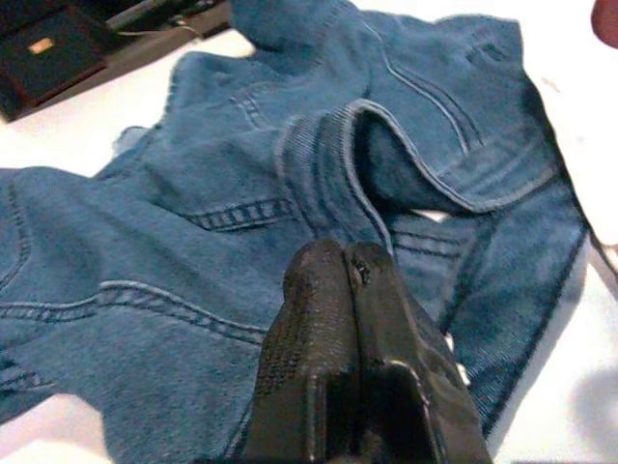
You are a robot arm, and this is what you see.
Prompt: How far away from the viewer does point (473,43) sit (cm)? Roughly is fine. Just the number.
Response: 24

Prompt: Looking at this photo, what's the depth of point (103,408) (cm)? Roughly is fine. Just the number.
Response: 11

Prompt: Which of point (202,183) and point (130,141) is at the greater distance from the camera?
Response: point (130,141)

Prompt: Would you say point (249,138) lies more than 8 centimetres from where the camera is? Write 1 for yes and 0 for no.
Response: 1

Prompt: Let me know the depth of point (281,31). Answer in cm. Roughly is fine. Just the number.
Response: 32

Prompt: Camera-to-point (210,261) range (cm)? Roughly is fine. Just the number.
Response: 16

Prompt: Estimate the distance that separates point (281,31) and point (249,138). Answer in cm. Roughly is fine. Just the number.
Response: 22

